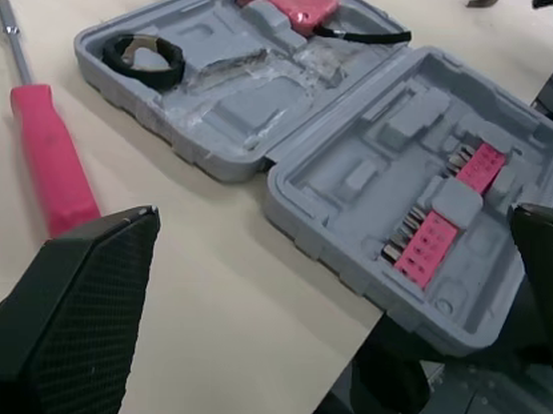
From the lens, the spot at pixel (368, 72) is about 0.336m away.
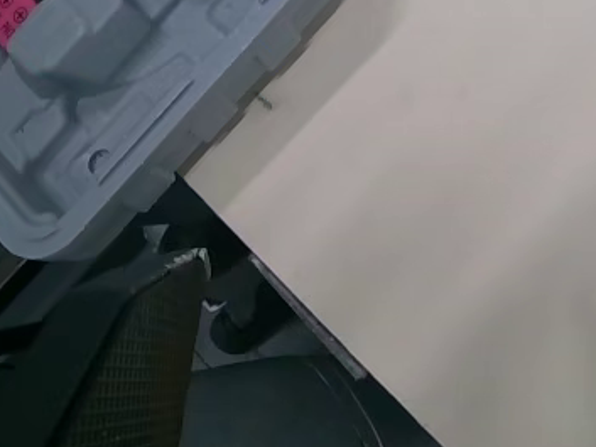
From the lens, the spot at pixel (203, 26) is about 0.187m away.
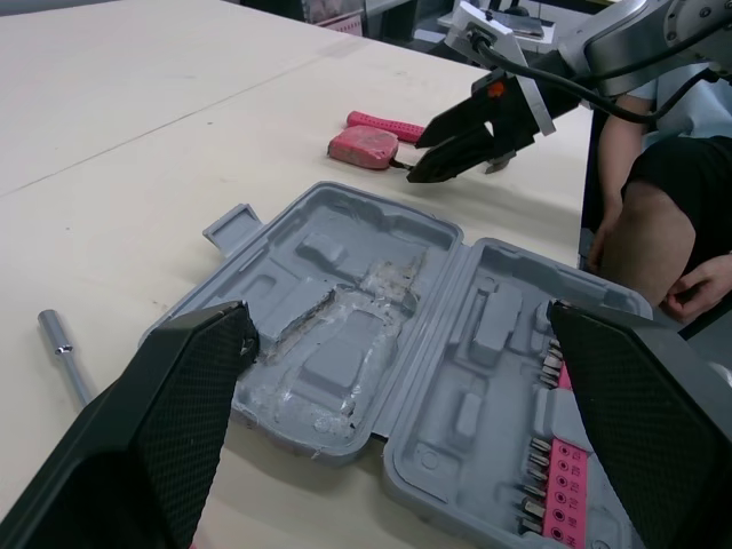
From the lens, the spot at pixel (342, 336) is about 0.254m away.
